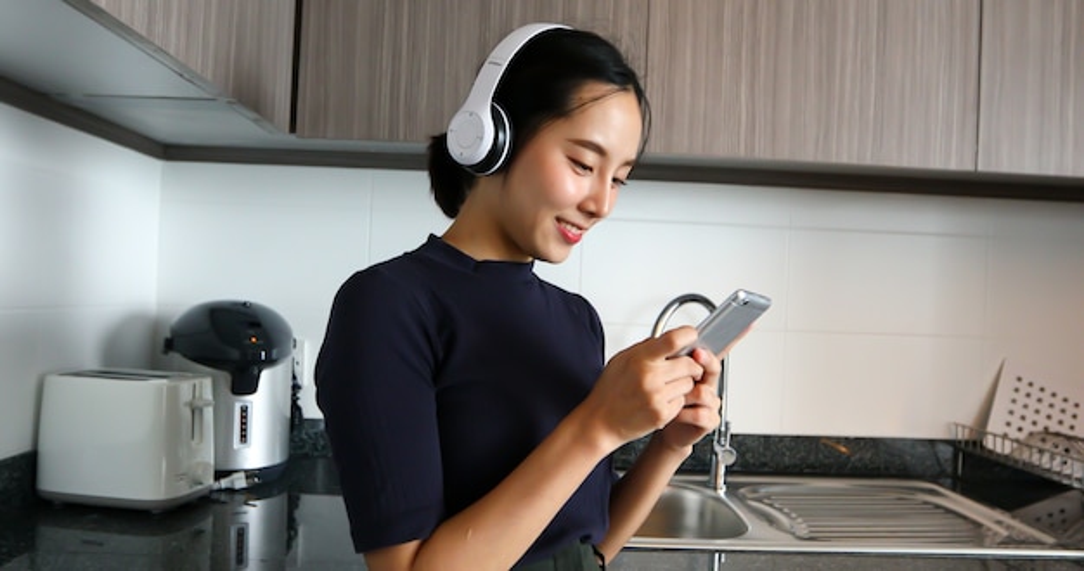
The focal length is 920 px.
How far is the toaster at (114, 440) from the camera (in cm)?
136.0
